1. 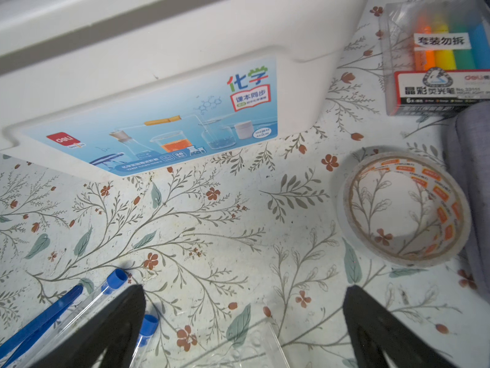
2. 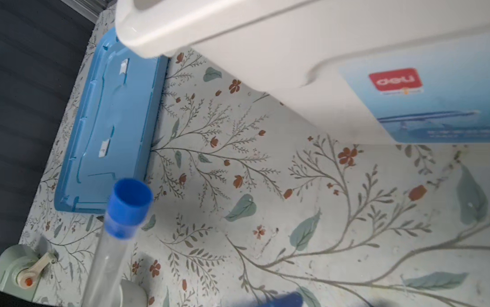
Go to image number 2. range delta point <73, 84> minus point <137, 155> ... 30.4cm
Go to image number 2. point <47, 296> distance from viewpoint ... 42.3cm
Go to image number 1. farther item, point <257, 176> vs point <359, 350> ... point <257, 176>
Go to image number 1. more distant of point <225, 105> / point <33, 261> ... point <33, 261>
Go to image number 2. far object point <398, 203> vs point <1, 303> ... point <398, 203>
